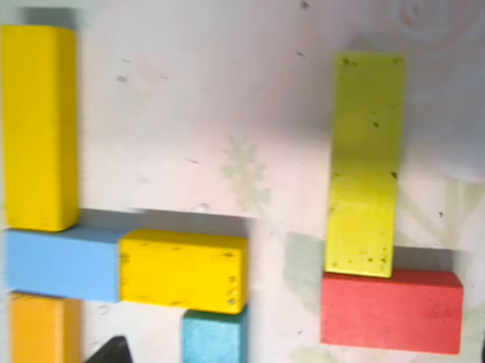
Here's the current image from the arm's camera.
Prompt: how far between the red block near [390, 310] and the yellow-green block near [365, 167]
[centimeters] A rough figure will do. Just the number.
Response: 6

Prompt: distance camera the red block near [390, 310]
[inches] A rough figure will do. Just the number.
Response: 6

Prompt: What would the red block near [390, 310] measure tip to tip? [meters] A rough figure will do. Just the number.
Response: 0.06

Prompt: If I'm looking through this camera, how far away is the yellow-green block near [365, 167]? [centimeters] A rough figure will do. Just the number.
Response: 15

